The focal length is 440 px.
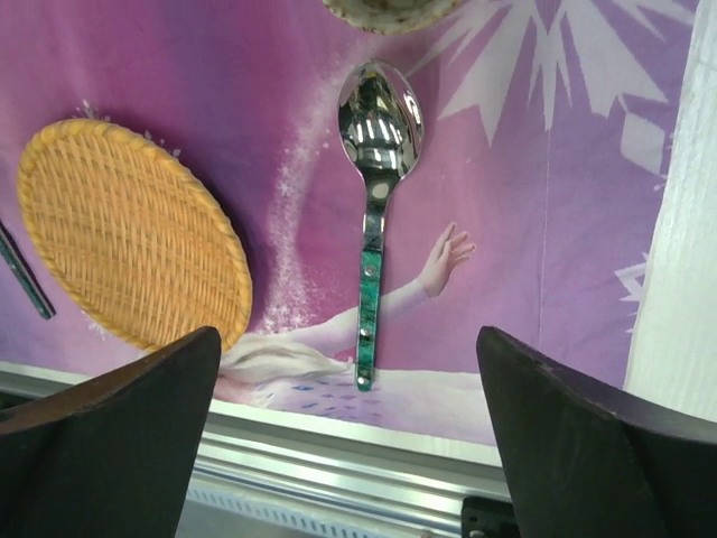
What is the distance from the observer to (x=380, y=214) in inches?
9.17

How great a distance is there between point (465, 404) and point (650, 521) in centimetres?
23.0

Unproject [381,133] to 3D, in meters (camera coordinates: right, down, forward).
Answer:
(0.010, -0.060, 0.190)

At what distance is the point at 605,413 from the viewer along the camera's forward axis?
0.077 meters

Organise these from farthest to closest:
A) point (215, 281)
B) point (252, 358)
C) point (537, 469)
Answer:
point (252, 358), point (215, 281), point (537, 469)

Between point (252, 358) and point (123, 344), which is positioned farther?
point (123, 344)

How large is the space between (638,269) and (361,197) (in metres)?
0.140

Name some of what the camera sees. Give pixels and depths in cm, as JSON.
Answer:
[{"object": "spoon", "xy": [375, 224], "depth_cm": 23.6}]

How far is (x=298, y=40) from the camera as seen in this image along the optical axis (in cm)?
20.3

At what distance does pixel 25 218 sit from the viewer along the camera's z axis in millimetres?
301

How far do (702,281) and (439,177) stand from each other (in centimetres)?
13.2

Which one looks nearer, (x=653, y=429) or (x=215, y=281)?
(x=653, y=429)

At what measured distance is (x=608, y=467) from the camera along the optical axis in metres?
0.073

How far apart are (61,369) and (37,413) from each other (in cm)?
43.4

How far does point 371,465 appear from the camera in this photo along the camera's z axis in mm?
364

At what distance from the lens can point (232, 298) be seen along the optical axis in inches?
11.29

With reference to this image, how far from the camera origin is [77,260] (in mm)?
322

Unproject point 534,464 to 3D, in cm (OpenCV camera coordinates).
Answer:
(4.2, 4.5, 10.3)
